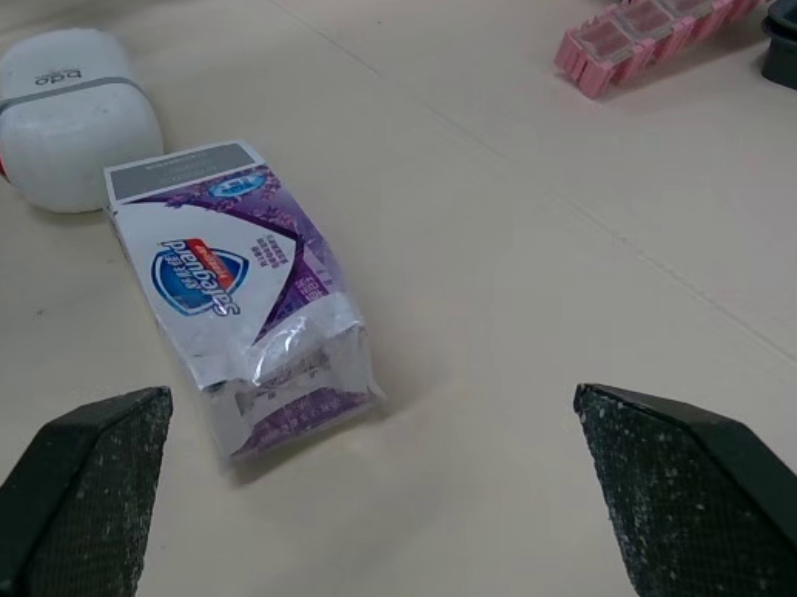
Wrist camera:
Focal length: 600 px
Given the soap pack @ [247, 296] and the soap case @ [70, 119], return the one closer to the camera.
The soap pack, by the look of it.
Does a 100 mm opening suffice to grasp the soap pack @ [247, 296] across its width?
yep
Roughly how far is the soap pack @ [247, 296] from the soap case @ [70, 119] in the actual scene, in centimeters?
Around 12.2 cm, point to point.
